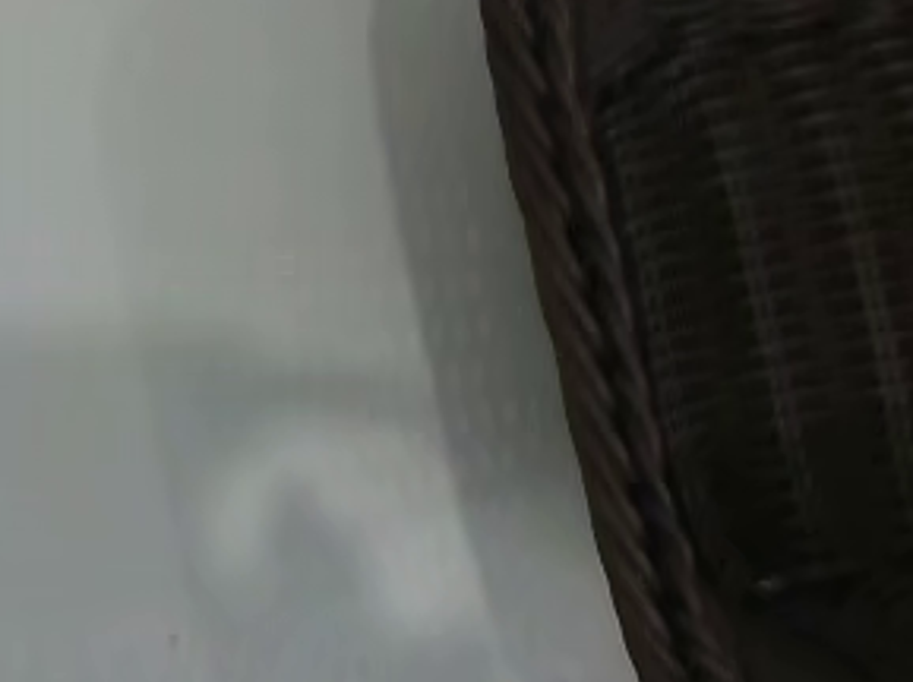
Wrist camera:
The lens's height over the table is 44.7 centimetres.
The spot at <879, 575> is 1.5 centimetres above the table.
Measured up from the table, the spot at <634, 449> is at 9.1 centimetres.
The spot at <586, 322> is 9.0 centimetres above the table.
